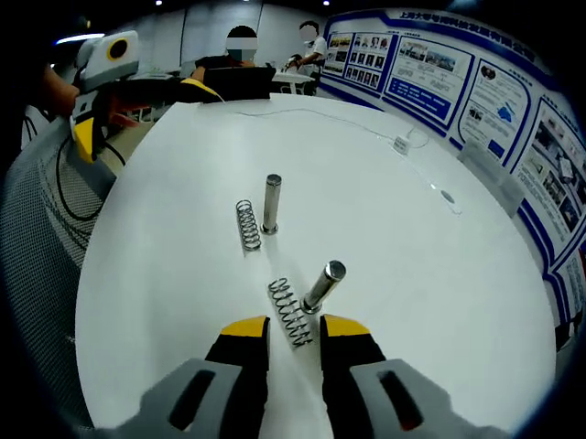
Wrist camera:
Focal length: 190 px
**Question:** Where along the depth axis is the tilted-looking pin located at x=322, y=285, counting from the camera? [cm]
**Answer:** 10.2

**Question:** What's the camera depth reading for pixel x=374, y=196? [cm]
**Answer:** 24.9

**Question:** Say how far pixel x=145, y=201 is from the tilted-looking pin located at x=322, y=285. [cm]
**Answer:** 21.6

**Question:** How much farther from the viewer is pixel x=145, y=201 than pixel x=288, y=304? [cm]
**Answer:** 4.5

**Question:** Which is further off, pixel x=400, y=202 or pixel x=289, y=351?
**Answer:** pixel x=400, y=202

